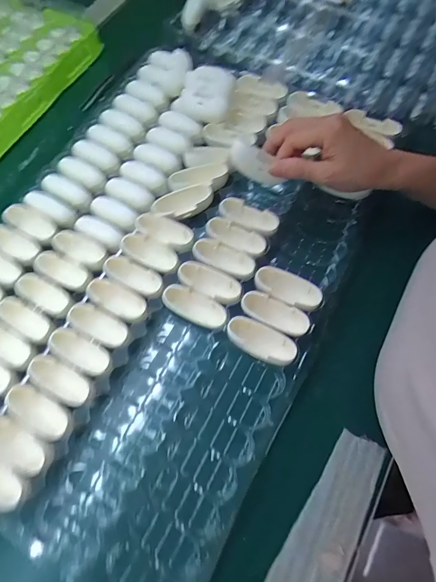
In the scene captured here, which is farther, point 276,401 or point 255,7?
point 255,7

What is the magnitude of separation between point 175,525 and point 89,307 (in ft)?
0.704

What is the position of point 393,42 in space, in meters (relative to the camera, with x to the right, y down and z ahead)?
(0.266, -0.376, 0.515)

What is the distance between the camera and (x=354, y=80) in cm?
49.3

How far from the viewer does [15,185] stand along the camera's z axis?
52.2 centimetres

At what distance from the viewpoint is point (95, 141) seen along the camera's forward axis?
1.480 feet

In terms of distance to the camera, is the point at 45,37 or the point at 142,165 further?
the point at 45,37

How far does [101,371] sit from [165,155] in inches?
10.81

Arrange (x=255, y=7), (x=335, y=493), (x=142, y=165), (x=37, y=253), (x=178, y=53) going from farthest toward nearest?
(x=255, y=7) > (x=178, y=53) > (x=142, y=165) > (x=37, y=253) > (x=335, y=493)

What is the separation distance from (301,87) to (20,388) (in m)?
0.514

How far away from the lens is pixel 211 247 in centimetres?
37.5

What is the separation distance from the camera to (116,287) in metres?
0.358

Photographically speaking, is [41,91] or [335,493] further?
[41,91]

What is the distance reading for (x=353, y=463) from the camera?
1.011 ft

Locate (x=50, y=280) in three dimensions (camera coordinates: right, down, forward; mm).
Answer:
(-182, -11, 371)

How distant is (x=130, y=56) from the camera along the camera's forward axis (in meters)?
0.566

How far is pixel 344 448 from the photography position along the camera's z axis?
31.2 centimetres

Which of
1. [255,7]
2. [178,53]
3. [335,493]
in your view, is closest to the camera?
[335,493]

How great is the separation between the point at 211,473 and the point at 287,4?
2.230ft

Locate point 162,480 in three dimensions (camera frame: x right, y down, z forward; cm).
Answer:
(-5.0, 17.1, 30.7)

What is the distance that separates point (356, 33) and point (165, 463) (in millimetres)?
655

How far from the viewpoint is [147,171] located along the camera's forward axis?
0.421m

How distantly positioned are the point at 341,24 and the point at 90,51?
1.291 feet
